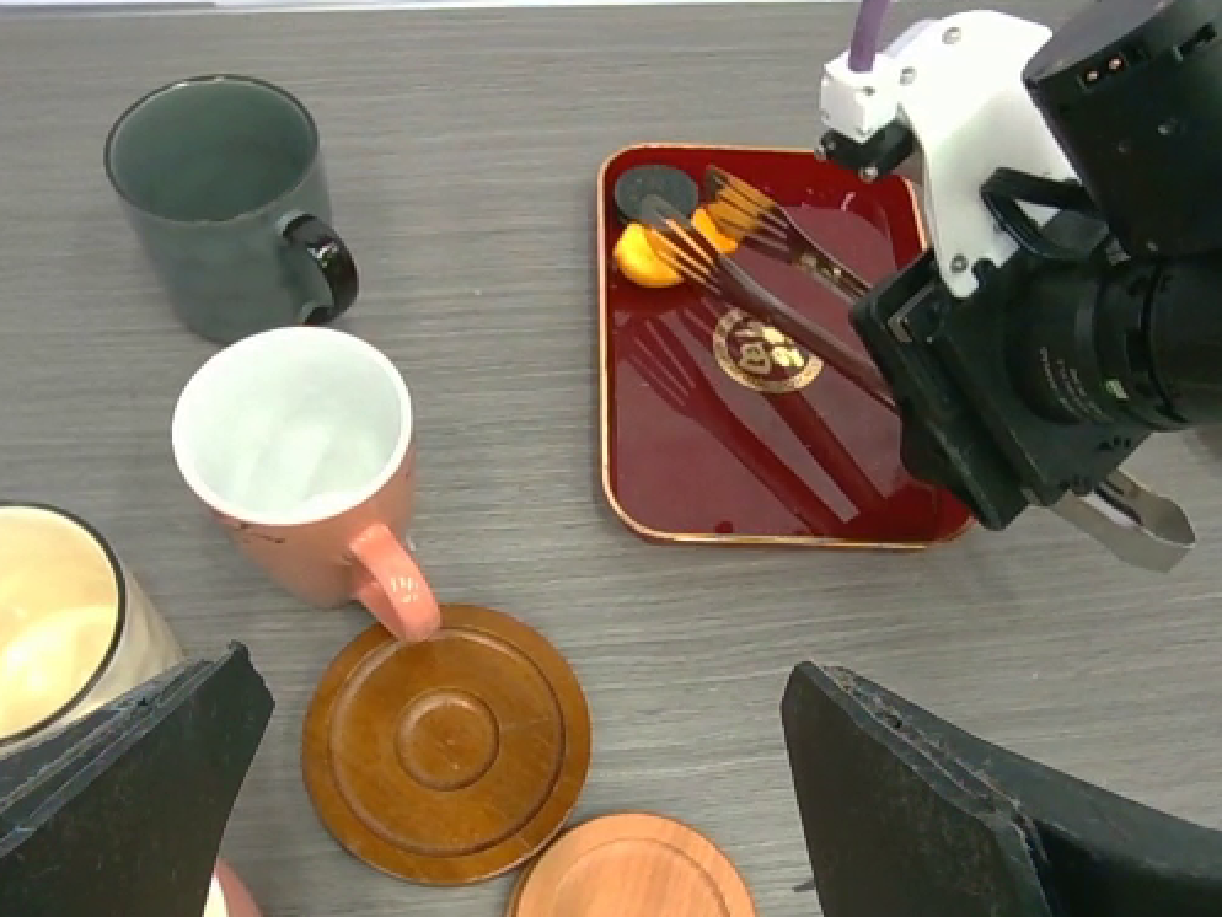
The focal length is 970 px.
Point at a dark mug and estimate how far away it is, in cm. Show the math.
Location: (212, 158)
Endpoints: (139, 233), (324, 182)
Span in the image = sqrt((324 - 139)^2 + (233 - 182)^2) = 192 px
True span ≈ 8.0 cm
Distance = focal length * true span / span in the image = 970 * 8.0 / 192 = 40.4 cm
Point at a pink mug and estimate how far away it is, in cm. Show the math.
Location: (296, 416)
Endpoints: (278, 328), (316, 603)
Span in the image = sqrt((316 - 278)^2 + (603 - 328)^2) = 278 px
True span ≈ 10.7 cm
Distance = focal length * true span / span in the image = 970 * 10.7 / 278 = 37.3 cm
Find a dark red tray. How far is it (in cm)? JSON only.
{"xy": [738, 441], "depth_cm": 45.2}
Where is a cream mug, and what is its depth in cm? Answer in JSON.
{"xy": [1, 625], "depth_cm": 35.8}
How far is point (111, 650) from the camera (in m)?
0.308
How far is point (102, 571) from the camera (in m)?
0.343
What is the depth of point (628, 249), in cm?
47.8
